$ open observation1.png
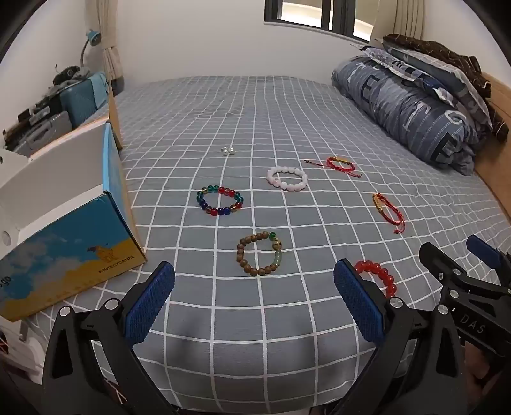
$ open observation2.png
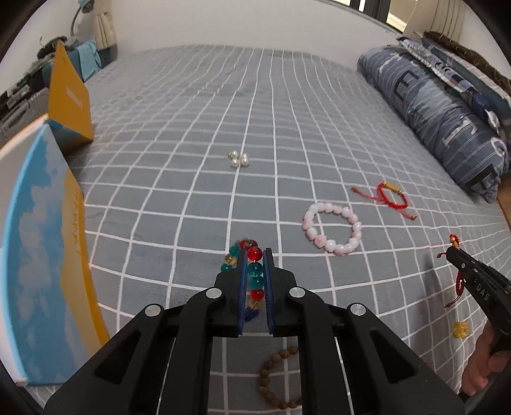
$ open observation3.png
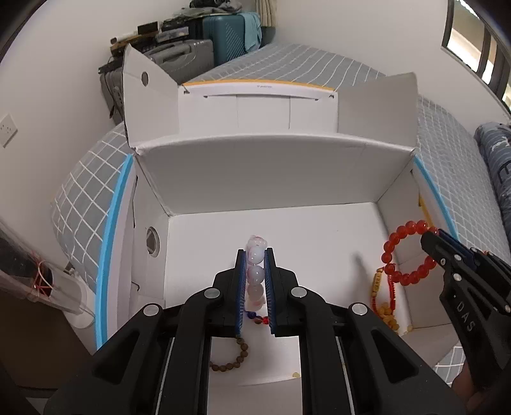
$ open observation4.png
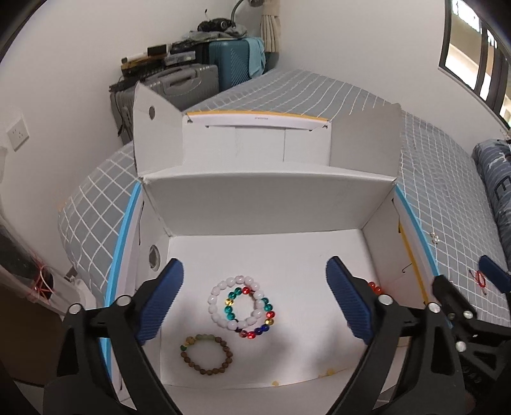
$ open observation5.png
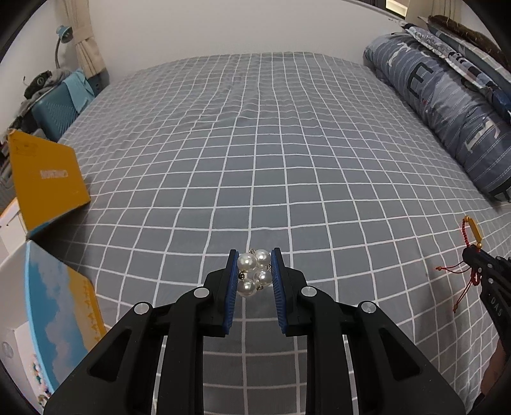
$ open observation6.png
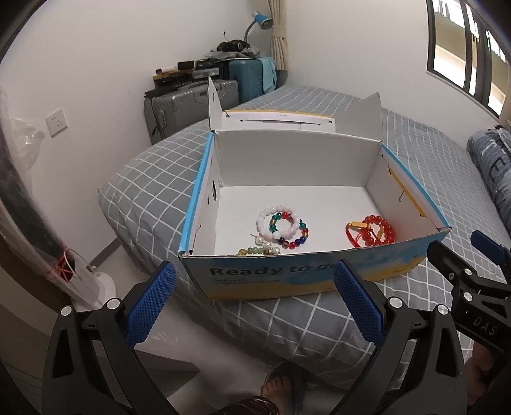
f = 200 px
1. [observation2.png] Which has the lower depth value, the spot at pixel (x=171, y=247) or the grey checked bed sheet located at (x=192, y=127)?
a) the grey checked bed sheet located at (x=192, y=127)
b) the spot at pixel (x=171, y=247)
b
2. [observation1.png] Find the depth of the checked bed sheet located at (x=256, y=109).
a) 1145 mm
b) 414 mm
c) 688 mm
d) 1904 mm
c
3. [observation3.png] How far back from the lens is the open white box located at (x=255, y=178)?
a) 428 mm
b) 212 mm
b
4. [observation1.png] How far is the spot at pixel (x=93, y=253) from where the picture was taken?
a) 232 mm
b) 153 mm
b
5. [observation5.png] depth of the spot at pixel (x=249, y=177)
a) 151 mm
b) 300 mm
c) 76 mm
b
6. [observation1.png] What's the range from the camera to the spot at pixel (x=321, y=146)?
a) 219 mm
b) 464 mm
b
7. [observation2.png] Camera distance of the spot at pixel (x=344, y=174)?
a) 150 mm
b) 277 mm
b
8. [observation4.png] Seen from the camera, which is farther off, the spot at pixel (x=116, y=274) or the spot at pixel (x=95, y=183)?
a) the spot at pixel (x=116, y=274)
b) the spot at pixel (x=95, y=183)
b
